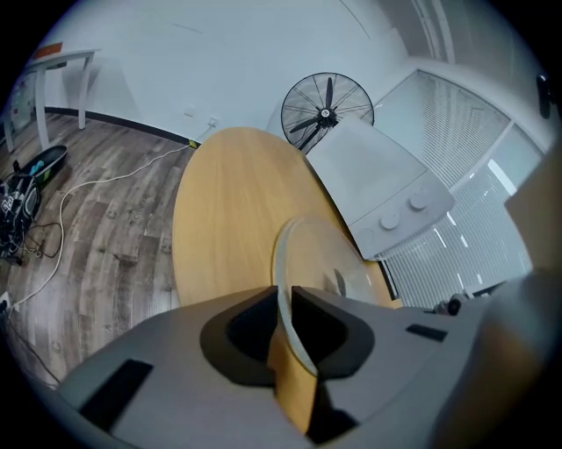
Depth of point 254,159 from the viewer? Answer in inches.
~9.0 in
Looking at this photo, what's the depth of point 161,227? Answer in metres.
~0.624 m
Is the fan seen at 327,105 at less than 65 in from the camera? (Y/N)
Y
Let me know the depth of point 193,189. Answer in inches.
~4.4 in
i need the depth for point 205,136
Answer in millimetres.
~1119 mm
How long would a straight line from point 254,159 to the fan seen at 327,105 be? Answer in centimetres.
~111.3 cm
